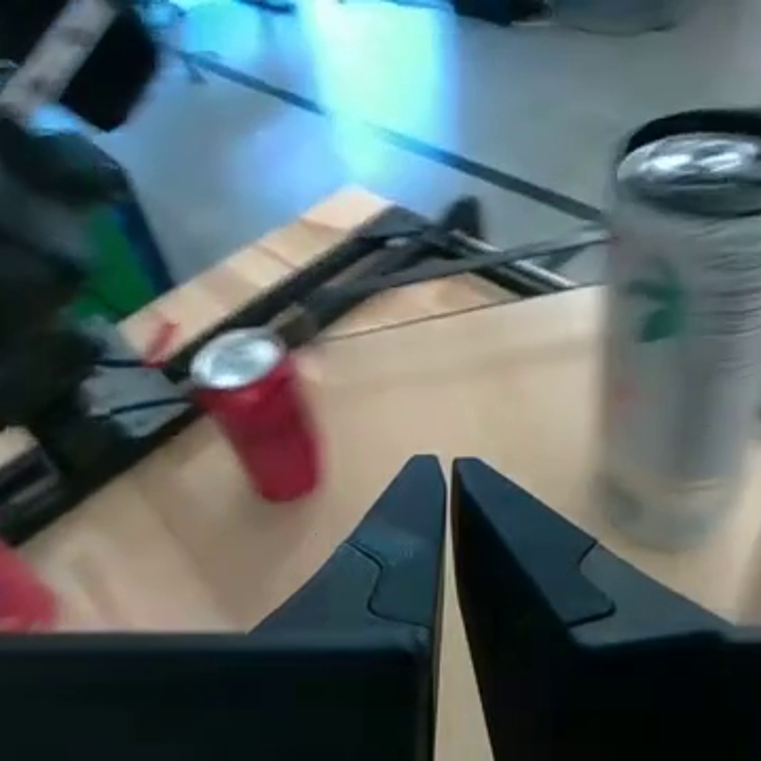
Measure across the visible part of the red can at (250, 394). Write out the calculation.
Actual size ≈ 12.5 cm
Endpoints: (230, 333), (284, 500)
Size in pixels = sqrt((284 - 230)^2 + (500 - 333)^2) = 176 px
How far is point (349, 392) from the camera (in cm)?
36.3
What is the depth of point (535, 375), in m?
0.35
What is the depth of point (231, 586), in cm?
46.3
